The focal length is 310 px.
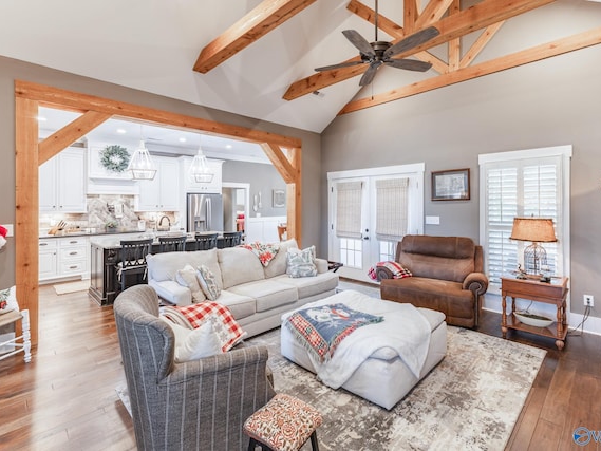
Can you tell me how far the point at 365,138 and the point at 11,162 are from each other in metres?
5.13

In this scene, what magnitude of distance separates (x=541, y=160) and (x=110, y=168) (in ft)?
25.0

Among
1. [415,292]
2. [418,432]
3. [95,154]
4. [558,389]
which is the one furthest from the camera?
[95,154]

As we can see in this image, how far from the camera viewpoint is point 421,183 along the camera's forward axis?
523 cm

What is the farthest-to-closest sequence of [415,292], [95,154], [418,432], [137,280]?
1. [95,154]
2. [137,280]
3. [415,292]
4. [418,432]

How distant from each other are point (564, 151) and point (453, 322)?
252 cm

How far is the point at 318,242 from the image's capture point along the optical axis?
6765 mm

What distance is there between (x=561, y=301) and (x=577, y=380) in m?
0.89

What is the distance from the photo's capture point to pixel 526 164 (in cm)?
415

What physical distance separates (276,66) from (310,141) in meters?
2.03

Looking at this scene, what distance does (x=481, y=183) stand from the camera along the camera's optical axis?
15.0 ft

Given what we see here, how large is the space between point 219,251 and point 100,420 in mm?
2232

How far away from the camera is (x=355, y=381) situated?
7.97ft

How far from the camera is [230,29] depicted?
3.55 metres

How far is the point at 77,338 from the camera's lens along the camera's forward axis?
3.53m

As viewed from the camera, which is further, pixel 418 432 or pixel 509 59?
pixel 509 59

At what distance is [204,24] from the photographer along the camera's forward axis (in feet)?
12.1

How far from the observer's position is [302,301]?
418 cm

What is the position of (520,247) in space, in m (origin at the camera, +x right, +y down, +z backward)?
(2.97, 0.30, -4.24)

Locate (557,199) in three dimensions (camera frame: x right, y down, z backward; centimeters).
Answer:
(320, -33, -391)

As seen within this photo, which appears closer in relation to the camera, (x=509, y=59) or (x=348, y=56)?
(x=509, y=59)

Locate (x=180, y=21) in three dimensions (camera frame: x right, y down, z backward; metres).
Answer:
(-1.36, -2.30, -3.54)

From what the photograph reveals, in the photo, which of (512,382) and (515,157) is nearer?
(512,382)
